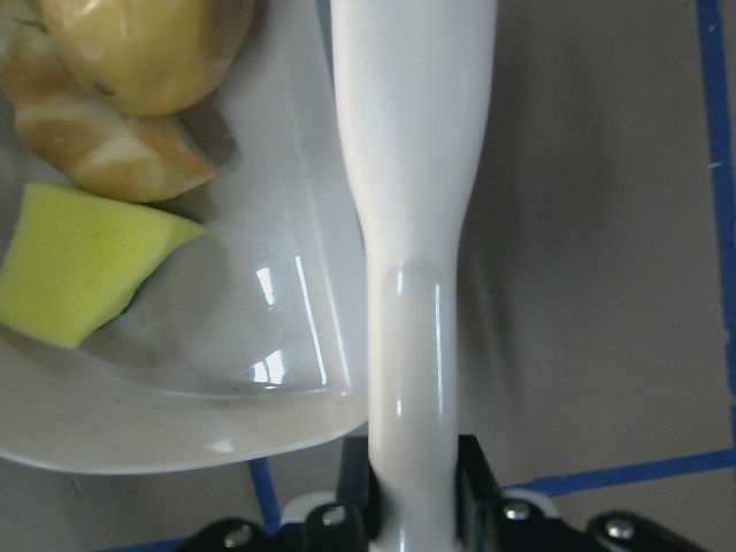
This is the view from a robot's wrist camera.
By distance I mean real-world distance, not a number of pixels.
For the log: distance between the point at [316, 85] and the point at [247, 350]? No need to be exact. Tell me briefly.

They're about 12cm apart.

Tell me how far into the scene the point at [192, 178] sits, measured from the camera. No need to be exact. Tell me briefly.

It's 22cm away.

What distance is the point at [381, 391] from the camera at? No need to be exact. Tell me briefly.

14cm or so.

